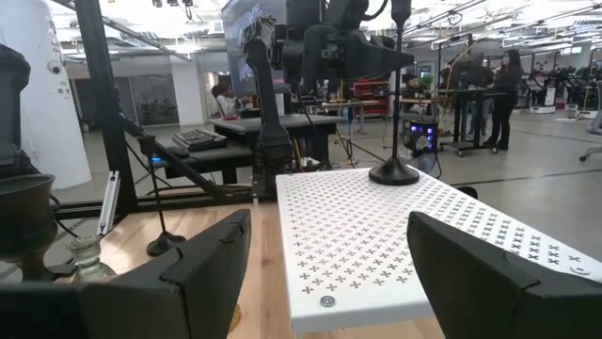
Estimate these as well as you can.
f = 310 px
Query: What depth does the camera see the point at [447, 189] at in inches? Answer in JSON.
Result: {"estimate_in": 14.6}
Query: Does the point at [183, 103] fall at a range of less than 300 in from the camera? Answer in JSON.
Result: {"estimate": true}
Query: What's the z-distance of the point at [97, 250] from the camera in inches? Answer in JSON.
Result: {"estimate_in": 15.9}
Query: Under 90 in from the camera, the point at [532, 64]? Answer in JSON.
Result: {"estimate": false}
Query: Looking at this photo, what's the depth of the point at [473, 94] in inches? Answer in JSON.
Result: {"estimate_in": 164.7}
